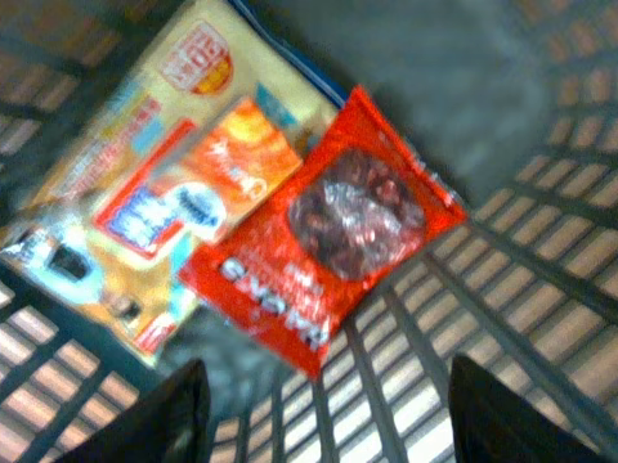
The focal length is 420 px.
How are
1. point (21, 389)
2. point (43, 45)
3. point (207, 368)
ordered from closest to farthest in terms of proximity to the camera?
point (43, 45), point (21, 389), point (207, 368)

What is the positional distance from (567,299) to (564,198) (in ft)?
0.23

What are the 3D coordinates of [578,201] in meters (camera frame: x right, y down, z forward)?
(0.140, -0.016, 0.208)

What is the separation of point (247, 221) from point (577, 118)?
0.21 meters

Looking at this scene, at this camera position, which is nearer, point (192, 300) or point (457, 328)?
point (457, 328)

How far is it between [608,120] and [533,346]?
0.14 meters

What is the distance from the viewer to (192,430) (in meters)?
0.09

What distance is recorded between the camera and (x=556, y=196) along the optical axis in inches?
8.78

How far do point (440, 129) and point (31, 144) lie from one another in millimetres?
261

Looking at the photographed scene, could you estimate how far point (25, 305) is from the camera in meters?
0.28

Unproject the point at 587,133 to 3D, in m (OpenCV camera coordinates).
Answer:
(0.160, -0.057, 0.230)

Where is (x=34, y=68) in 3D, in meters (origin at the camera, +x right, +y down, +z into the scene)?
(-0.139, -0.083, 0.218)

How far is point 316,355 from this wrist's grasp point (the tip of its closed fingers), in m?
0.20

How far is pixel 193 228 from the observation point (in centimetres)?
24.7

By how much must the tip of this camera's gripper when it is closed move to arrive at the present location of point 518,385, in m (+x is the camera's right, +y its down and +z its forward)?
(0.080, 0.028, 0.068)

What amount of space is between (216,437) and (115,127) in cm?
22.6

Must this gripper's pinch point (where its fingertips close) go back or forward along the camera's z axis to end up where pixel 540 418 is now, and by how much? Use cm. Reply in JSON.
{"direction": "back", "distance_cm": 2.7}

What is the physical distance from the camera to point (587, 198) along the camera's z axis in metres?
0.20

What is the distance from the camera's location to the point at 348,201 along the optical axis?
262mm

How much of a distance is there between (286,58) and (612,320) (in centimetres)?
21.6

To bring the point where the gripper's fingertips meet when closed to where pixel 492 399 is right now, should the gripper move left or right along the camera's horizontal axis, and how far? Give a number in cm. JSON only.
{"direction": "right", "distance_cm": 2.9}

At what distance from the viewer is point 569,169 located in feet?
0.75

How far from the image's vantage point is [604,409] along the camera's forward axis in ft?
0.44

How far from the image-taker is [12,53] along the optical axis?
0.20 metres

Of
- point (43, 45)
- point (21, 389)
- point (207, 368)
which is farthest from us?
point (207, 368)

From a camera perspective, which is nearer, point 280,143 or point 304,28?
point 280,143

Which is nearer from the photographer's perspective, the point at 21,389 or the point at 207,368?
the point at 21,389
